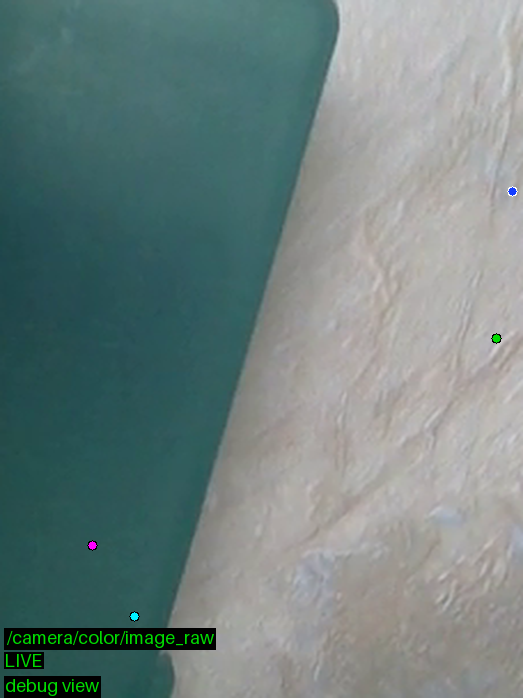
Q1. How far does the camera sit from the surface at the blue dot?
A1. It's about 14.0 centimeters away.

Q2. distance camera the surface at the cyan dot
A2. The surface at the cyan dot sits about 11.4 centimeters away.

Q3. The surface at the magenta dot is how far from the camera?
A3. About 11.3 centimeters from the camera.

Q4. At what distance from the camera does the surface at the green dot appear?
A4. 13.9 centimeters, roughly.

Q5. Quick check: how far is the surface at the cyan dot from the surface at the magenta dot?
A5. About 1.0 centimeters, straight-line.

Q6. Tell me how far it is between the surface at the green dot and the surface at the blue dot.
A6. Best guess: 2.2 centimeters.

